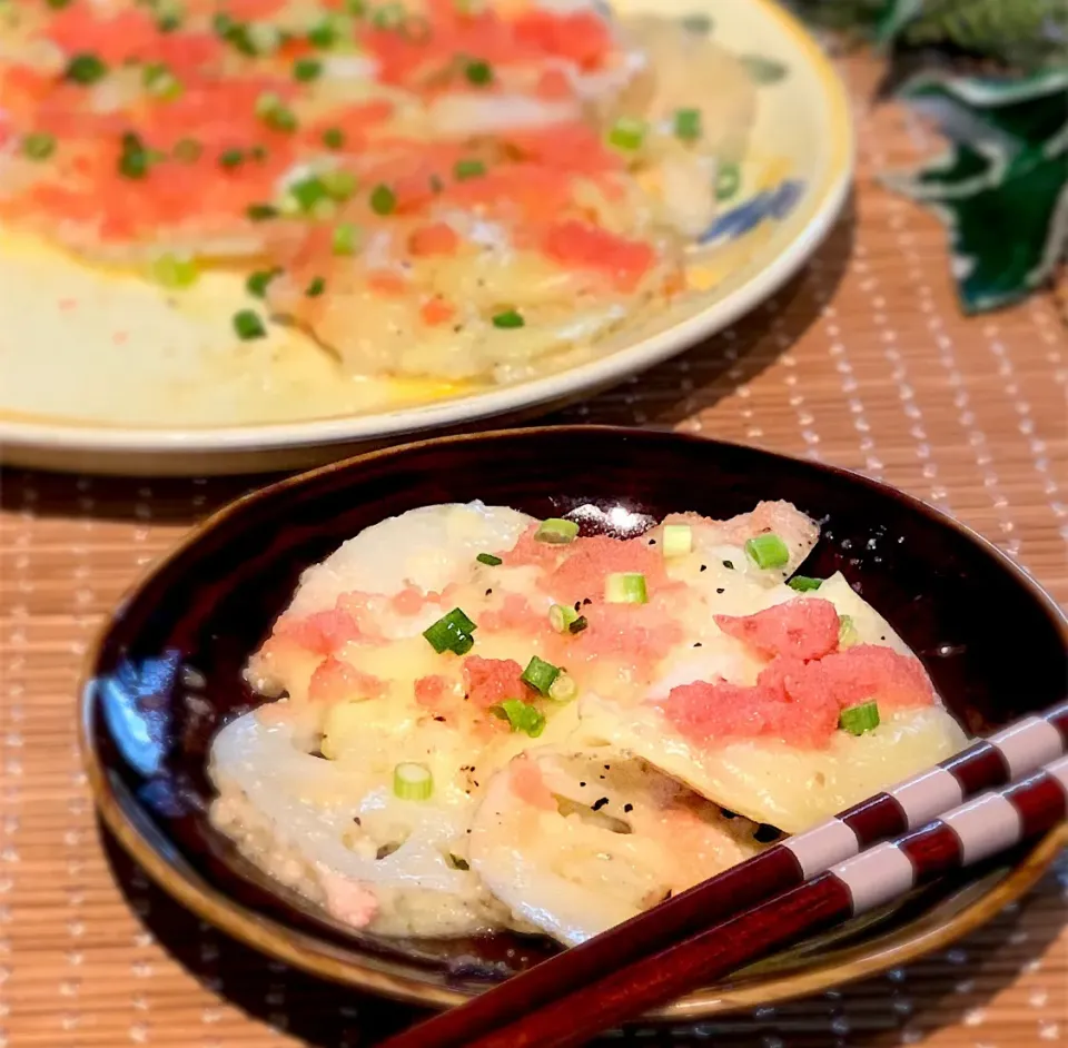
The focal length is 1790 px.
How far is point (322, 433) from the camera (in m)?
0.333
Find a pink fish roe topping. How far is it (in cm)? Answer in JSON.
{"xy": [798, 698], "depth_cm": 26.9}
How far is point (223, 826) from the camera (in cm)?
26.8
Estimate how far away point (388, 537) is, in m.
0.305
